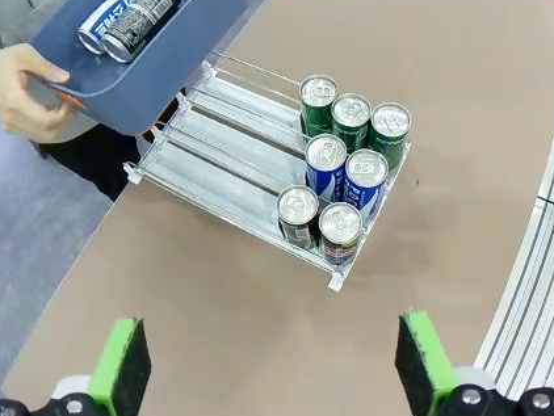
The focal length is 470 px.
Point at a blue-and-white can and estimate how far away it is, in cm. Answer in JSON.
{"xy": [366, 169], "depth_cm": 56.1}
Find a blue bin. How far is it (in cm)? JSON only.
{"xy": [121, 95], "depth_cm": 46.9}
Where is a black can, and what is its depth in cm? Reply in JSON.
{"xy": [156, 3], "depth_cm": 57.2}
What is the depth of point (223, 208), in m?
0.708
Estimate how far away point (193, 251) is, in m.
0.690
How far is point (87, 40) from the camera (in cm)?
56.0
